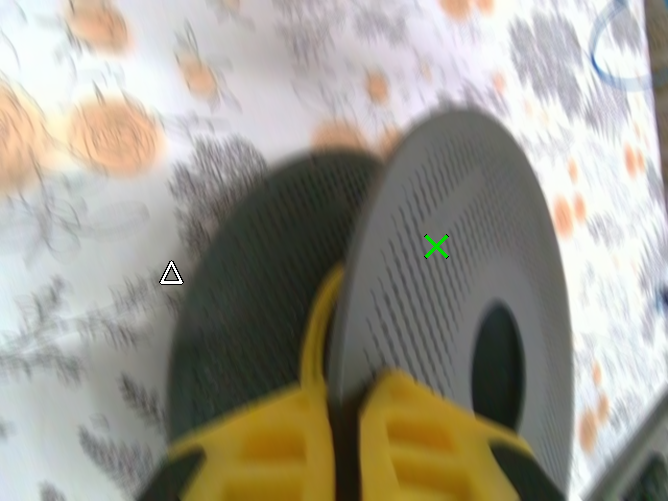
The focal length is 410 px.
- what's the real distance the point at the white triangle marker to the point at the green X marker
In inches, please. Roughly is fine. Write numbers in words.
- Four inches
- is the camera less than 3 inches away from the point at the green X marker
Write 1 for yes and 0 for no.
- 0
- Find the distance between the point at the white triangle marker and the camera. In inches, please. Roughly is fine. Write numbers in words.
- Six inches
